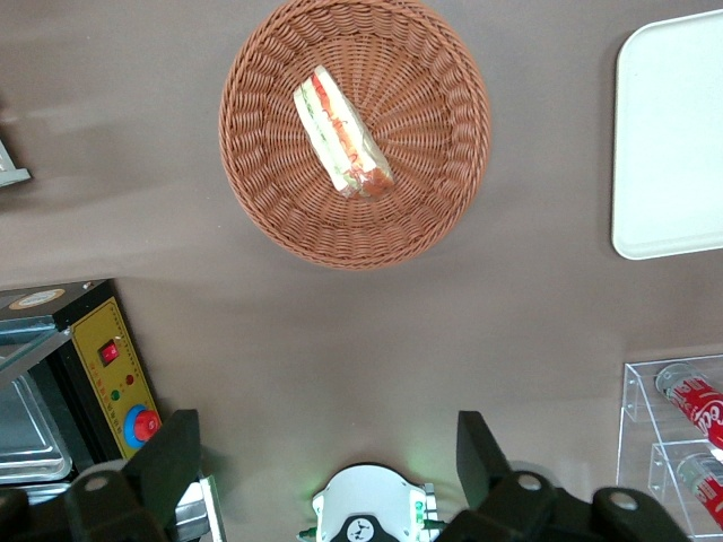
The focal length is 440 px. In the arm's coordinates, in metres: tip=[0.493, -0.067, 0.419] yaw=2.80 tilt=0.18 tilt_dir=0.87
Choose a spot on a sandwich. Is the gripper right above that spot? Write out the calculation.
Sandwich: pixel (339, 133)
Going straight down, the gripper lands at: (373, 210)
Error right in the image ~ -0.029 m
Error up in the image ~ 0.094 m
Image right, in the arm's axes = (cos(yaw), sin(yaw)) = (cos(2.80), sin(2.80)) = (-0.942, 0.335)
Image up, in the arm's axes = (-sin(yaw), cos(yaw)) = (-0.335, -0.942)
Move = error right * image right + error up * image up = -0.029 * (-0.942, 0.335) + 0.094 * (-0.335, -0.942) = (-0.004, -0.098) m
New position = tip + move = (0.493, -0.067) + (-0.004, -0.098) = (0.489, -0.165) m
Distance to move = sqrt((-0.004)**2 + (-0.098)**2) = 0.098 m
Lined up (within 0.02 m)? 0.098 >= 0.02, so no
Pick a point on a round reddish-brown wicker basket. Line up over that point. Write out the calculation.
Round reddish-brown wicker basket: pixel (272, 204)
Going straight down, the gripper lands at: (373, 210)
Error right in the image ~ -0.120 m
Error up in the image ~ 0.010 m
Image right, in the arm's axes = (cos(yaw), sin(yaw)) = (cos(2.80), sin(2.80)) = (-0.942, 0.335)
Image up, in the arm's axes = (-sin(yaw), cos(yaw)) = (-0.335, -0.942)
Move = error right * image right + error up * image up = -0.120 * (-0.942, 0.335) + 0.010 * (-0.335, -0.942) = (0.110, -0.050) m
New position = tip + move = (0.493, -0.067) + (0.110, -0.050) = (0.603, -0.117) m
Distance to move = sqrt(0.110**2 + (-0.050)**2) = 0.121 m
Already lined up (within 0.02 m)? 0.121 >= 0.02, so no
